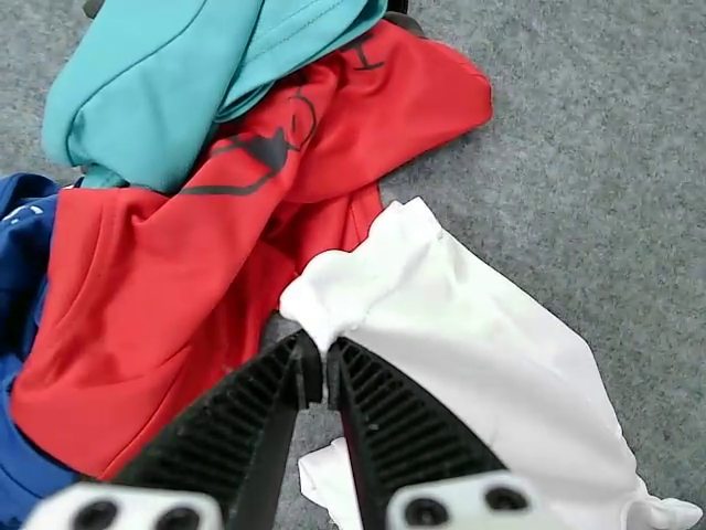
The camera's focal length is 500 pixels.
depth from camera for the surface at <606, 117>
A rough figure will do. 29 centimetres.
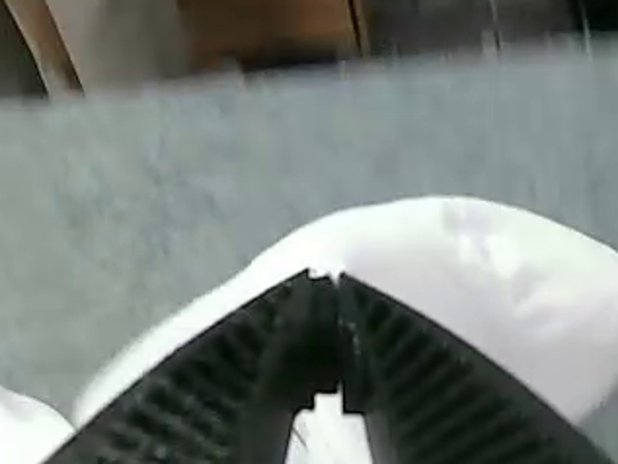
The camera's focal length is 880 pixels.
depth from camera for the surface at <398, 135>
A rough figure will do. 43 centimetres.
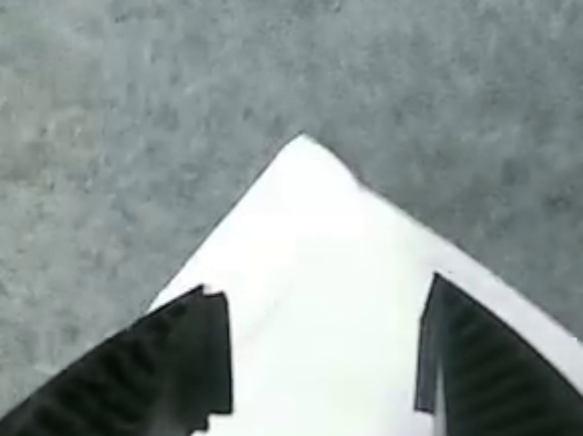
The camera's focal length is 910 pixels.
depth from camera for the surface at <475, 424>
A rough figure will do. 10 centimetres.
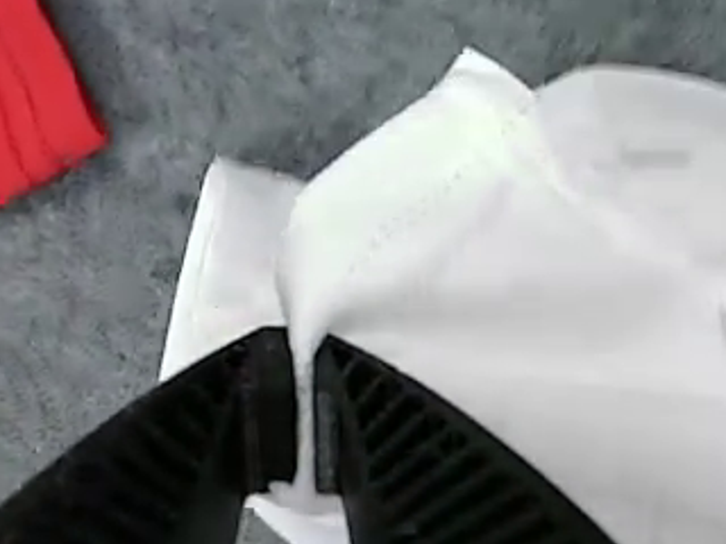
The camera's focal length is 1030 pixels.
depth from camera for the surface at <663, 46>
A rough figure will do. 23 centimetres.
